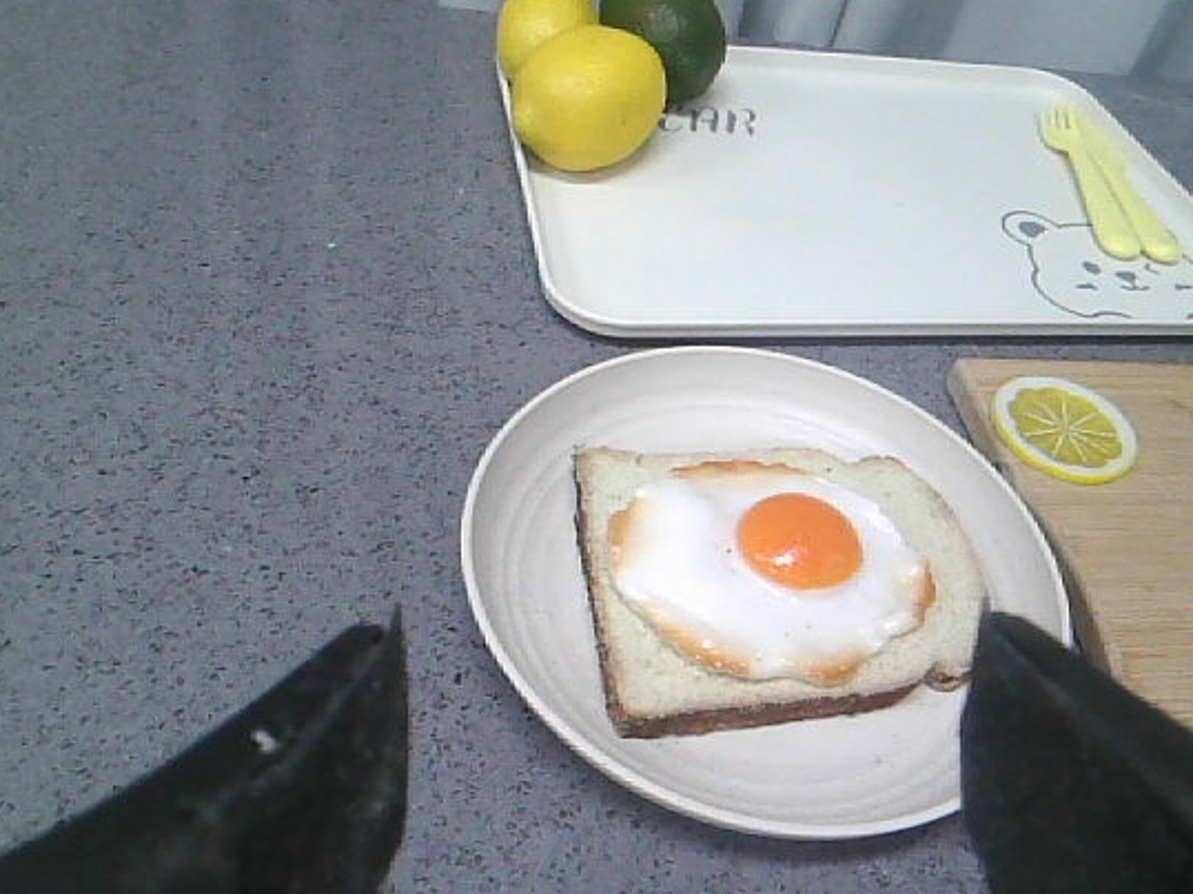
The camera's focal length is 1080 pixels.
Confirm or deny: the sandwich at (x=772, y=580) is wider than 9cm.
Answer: Yes.
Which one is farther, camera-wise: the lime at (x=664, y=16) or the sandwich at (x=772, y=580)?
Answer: The lime.
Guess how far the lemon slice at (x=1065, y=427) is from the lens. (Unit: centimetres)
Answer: 43.6cm.
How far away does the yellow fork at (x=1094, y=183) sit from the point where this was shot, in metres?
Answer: 0.619m.
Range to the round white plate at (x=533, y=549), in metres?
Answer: 0.356m.
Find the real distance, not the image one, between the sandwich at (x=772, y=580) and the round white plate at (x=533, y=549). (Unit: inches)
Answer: 3.1in.
